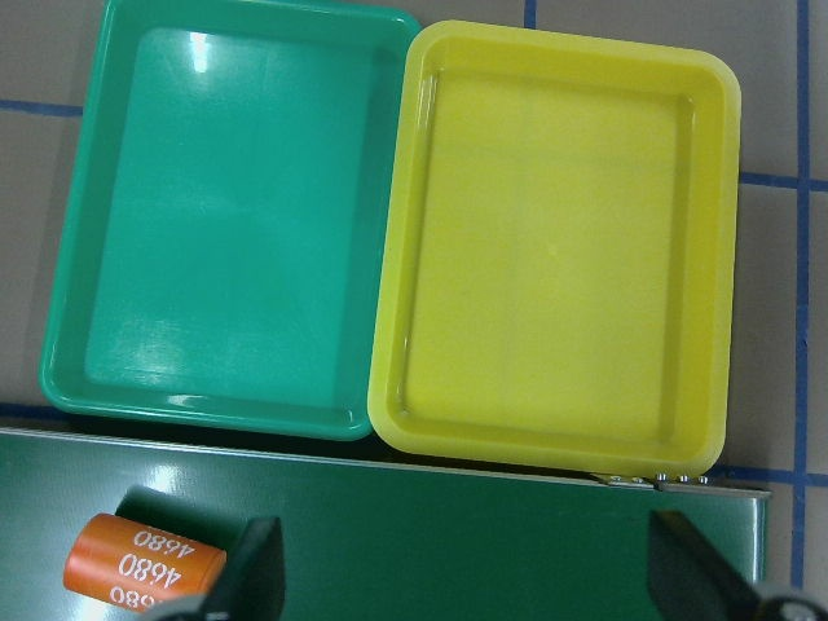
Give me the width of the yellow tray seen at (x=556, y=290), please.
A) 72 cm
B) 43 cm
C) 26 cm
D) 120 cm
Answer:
C)
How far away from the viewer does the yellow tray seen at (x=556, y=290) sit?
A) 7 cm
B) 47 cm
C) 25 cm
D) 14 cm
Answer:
B)
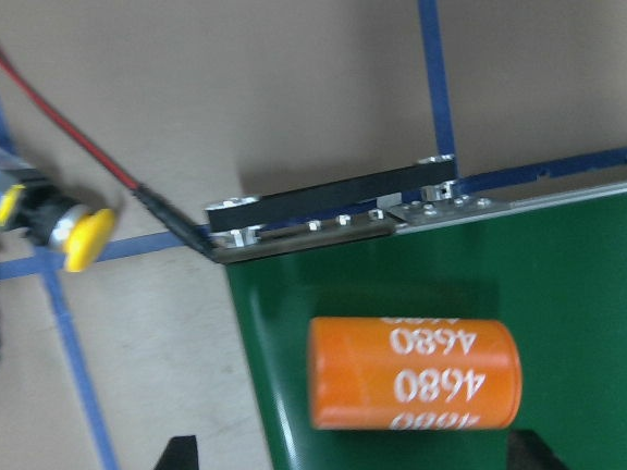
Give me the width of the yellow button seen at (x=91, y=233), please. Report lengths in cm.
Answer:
2 cm.
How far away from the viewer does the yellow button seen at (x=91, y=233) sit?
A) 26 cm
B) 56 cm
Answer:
A)
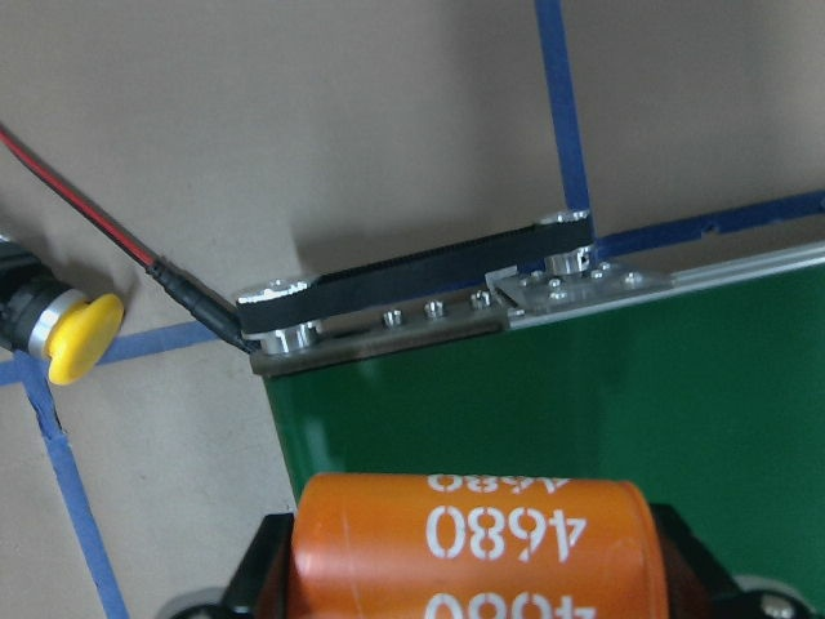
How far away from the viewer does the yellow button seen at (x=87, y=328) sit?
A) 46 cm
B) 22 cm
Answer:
B)
